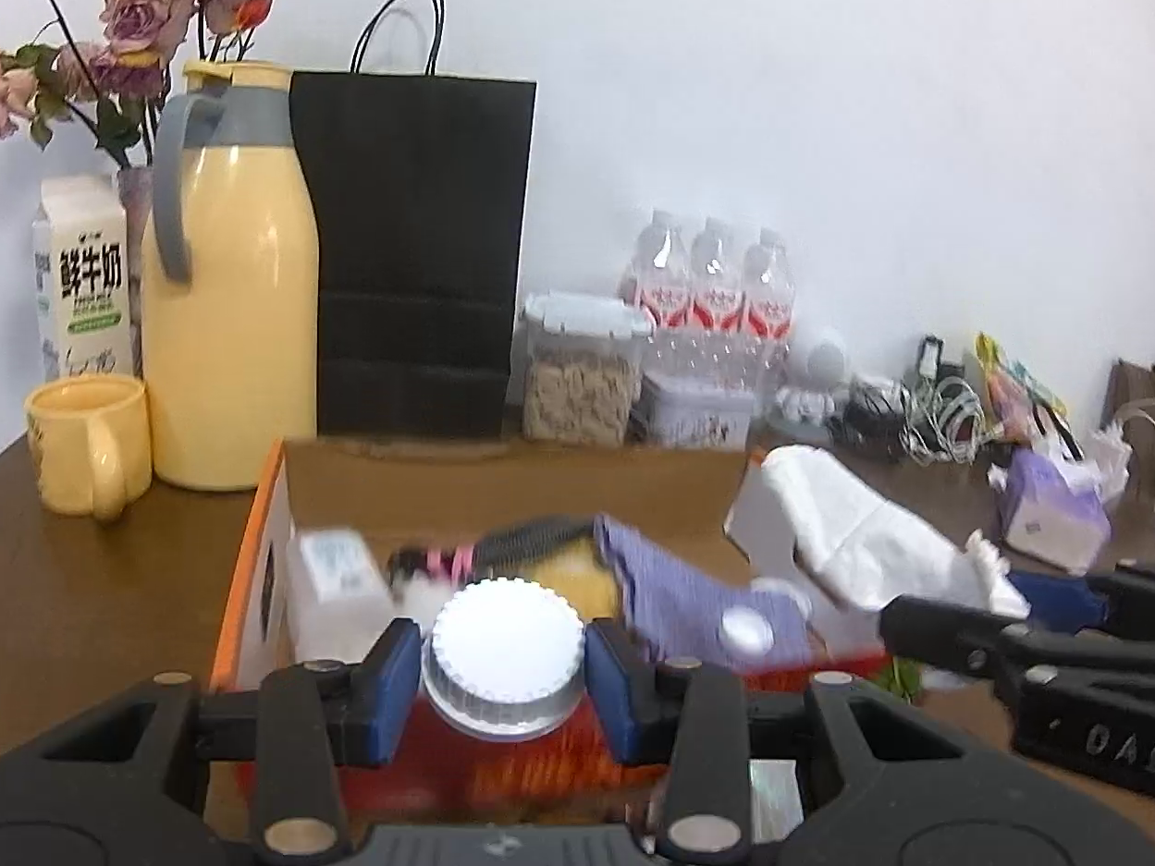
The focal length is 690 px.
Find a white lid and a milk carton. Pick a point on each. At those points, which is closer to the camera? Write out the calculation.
White lid: pixel (558, 312), depth: about 59.0 cm
Milk carton: pixel (80, 220), depth: about 46.5 cm
Compare the depths: 46.5 < 59.0
Closer: milk carton
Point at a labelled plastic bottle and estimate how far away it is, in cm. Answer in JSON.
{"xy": [718, 299], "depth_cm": 69.1}
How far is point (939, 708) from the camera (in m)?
0.323
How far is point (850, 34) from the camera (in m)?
0.620
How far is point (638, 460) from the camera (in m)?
0.455
